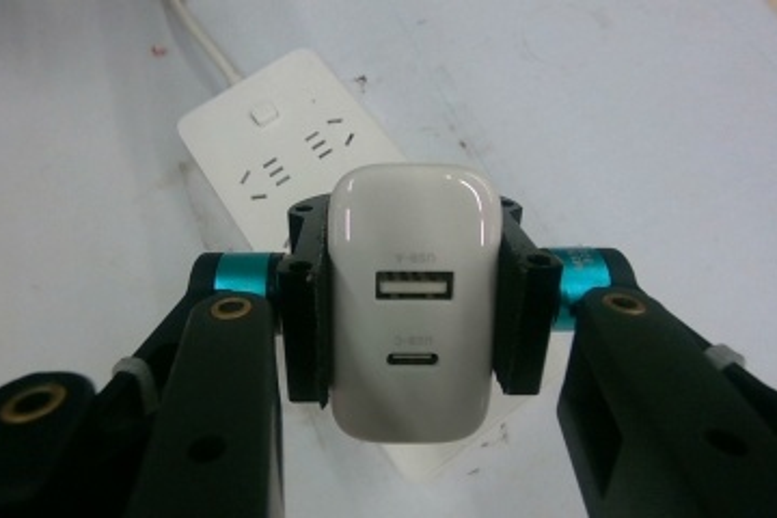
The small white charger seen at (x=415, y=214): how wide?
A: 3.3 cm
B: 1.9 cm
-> A
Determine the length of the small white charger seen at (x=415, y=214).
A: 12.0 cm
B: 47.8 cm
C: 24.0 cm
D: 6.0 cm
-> D
